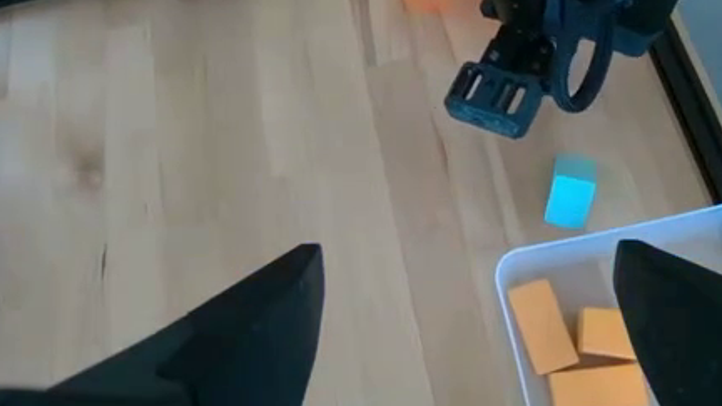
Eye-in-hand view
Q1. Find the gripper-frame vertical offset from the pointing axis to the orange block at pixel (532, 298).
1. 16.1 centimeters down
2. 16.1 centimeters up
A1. 1

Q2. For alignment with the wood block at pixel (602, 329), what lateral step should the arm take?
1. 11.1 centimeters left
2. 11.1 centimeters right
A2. 2

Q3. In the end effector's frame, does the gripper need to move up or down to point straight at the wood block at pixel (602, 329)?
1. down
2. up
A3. 1

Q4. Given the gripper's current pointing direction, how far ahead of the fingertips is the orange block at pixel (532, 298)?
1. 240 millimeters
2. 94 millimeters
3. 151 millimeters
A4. 1

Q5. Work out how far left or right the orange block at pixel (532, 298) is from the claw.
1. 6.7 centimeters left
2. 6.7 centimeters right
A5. 2

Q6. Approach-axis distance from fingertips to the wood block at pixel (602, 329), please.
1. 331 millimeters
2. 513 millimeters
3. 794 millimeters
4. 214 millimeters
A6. 4

